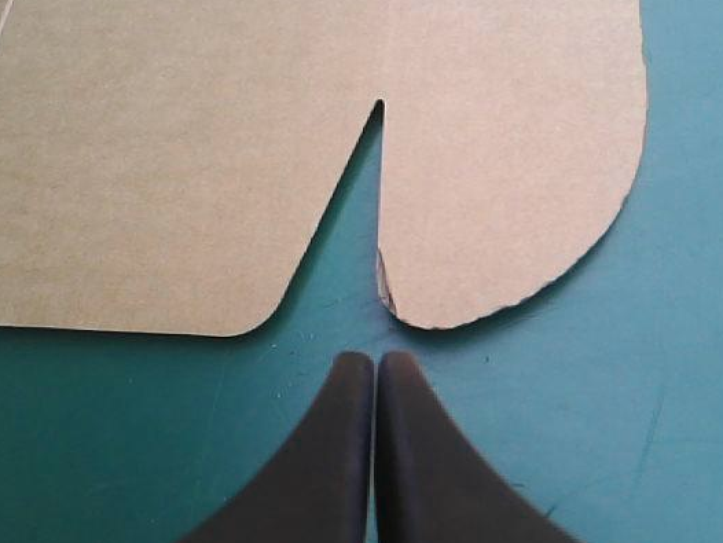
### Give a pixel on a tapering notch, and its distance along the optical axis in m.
(364, 213), 0.246 m

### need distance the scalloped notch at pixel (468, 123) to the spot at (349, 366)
I don't see a scalloped notch.

